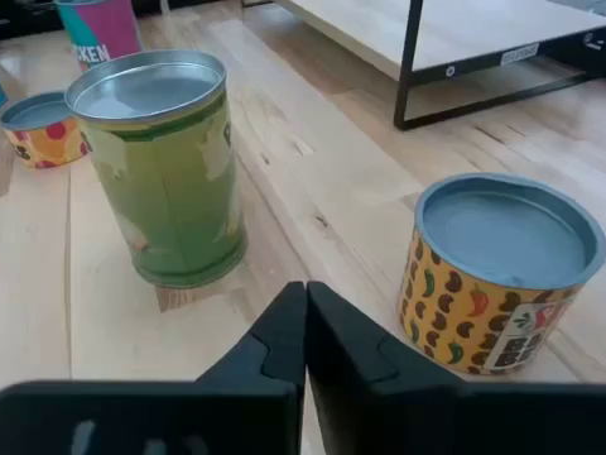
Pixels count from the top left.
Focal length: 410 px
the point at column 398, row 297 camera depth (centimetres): 21
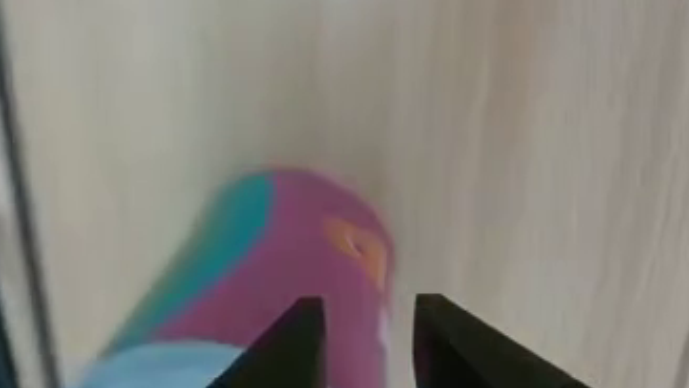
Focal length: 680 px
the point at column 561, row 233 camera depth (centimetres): 19
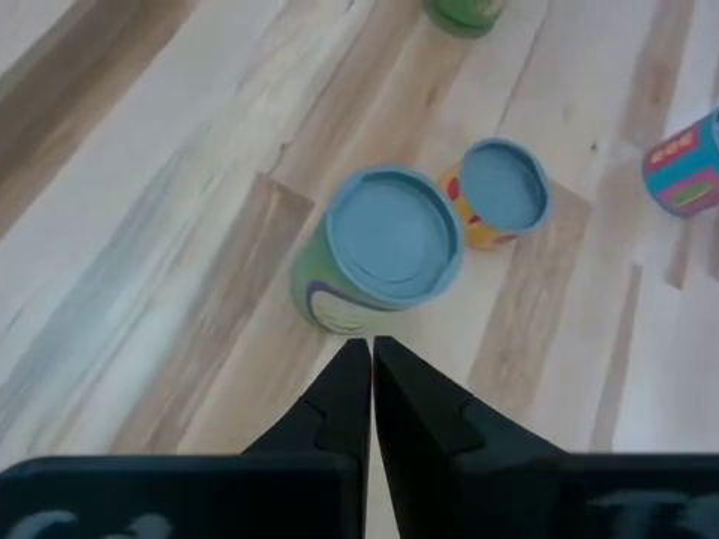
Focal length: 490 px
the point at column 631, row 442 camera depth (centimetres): 32
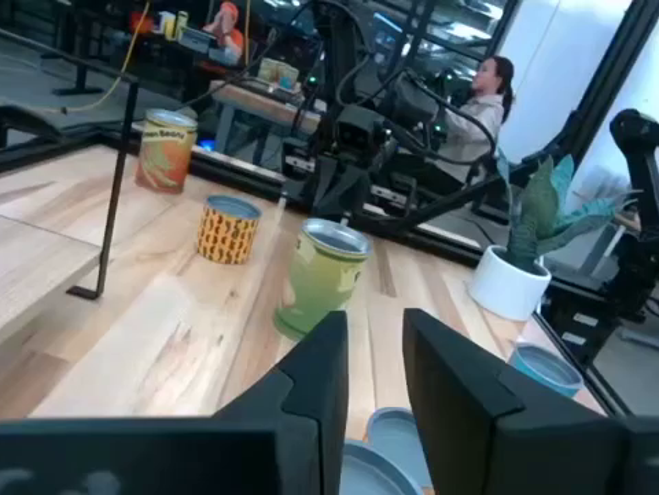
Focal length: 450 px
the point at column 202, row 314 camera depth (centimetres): 40
